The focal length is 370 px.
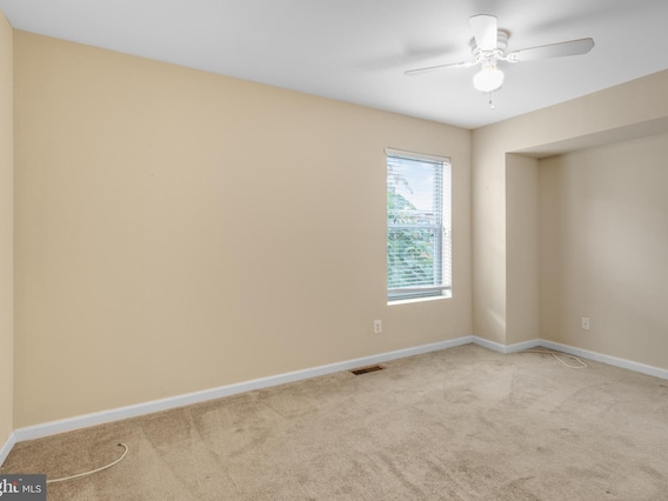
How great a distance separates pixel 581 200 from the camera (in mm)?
3838

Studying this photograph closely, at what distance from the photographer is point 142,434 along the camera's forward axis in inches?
93.8

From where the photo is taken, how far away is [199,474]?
1.97 meters

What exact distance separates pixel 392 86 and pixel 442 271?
213 cm

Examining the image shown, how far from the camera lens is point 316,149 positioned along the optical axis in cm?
334

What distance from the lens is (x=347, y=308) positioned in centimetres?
352

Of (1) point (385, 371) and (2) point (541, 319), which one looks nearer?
(1) point (385, 371)

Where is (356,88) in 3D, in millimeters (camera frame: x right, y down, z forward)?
(199, -1386, 3174)

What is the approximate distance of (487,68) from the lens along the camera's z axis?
2.24 metres

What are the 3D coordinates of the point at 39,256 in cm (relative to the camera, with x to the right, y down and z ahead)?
(-184, 4, 236)

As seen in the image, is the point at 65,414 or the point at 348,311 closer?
the point at 65,414

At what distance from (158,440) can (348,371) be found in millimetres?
1683

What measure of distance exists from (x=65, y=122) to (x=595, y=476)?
12.2 ft

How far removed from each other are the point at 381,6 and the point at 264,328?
242 centimetres

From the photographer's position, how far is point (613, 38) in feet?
7.65

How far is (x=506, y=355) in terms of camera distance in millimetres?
3910

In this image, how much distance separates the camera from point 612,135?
327cm

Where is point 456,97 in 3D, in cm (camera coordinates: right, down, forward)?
(112, -140, 335)

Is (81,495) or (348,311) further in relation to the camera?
(348,311)

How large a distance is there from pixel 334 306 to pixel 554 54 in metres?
2.47

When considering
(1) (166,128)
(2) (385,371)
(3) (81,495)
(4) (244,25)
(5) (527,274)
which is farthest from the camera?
(5) (527,274)

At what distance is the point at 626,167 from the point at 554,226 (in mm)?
876

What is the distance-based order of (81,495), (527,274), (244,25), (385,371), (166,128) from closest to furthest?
1. (81,495)
2. (244,25)
3. (166,128)
4. (385,371)
5. (527,274)
